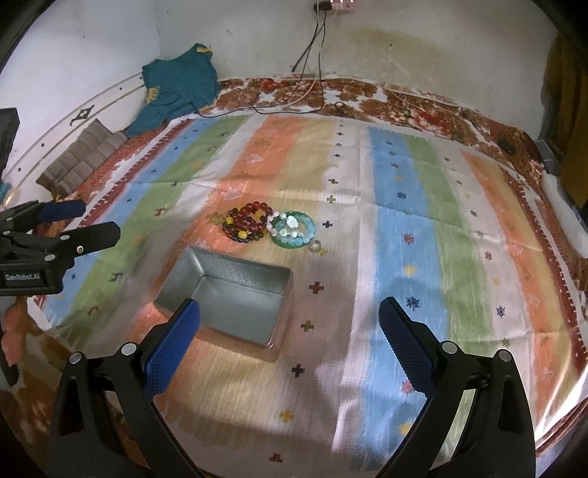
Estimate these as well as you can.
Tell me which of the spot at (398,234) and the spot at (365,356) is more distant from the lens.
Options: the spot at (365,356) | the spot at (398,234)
the spot at (398,234)
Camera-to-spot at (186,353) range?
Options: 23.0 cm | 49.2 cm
23.0 cm
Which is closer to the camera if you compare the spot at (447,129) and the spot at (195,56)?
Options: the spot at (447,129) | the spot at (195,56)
the spot at (447,129)
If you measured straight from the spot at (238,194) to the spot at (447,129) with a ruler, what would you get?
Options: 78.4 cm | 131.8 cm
78.4 cm
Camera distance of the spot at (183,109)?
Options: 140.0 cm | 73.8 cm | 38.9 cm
73.8 cm
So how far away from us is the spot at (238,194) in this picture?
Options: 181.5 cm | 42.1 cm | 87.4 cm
42.1 cm
